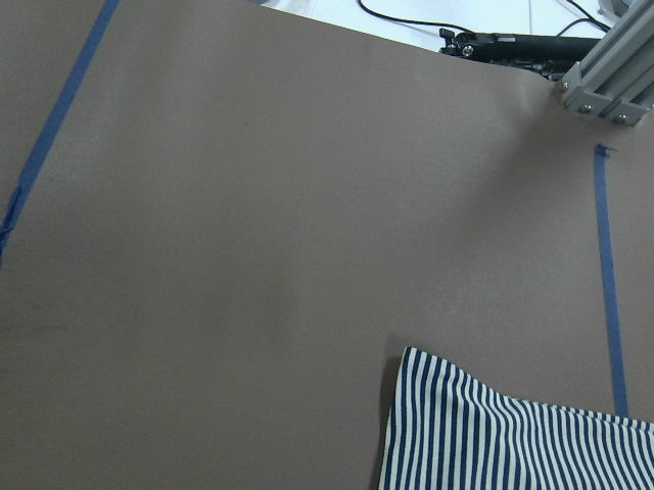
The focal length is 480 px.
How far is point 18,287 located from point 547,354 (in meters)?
0.327

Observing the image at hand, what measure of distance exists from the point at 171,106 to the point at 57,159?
0.082 metres

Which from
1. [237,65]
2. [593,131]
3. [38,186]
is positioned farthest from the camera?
[593,131]

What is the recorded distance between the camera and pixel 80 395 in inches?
10.06

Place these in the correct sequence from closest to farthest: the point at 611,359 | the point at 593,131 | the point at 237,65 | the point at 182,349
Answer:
the point at 182,349
the point at 611,359
the point at 237,65
the point at 593,131

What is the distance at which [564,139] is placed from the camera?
0.386m

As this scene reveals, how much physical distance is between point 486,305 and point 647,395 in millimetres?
120

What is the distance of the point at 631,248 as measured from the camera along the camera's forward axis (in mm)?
356

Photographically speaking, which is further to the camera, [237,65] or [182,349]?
[237,65]

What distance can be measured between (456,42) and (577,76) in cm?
15.0

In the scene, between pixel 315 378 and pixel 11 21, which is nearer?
pixel 315 378

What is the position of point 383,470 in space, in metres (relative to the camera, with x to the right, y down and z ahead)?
(0.032, 0.125, 0.267)

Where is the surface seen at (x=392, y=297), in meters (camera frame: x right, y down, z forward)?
(0.042, 0.032, 0.309)

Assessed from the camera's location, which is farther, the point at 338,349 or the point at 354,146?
the point at 354,146

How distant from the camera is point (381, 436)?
275mm

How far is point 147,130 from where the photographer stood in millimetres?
324

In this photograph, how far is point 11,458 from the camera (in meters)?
0.239

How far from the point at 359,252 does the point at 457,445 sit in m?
0.131

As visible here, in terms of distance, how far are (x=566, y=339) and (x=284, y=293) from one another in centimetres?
19.1

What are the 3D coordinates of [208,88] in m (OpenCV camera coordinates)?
(-0.086, -0.116, 0.346)

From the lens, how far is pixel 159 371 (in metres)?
0.267

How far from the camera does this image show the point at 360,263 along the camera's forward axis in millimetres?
314

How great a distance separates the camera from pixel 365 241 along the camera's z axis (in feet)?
1.053
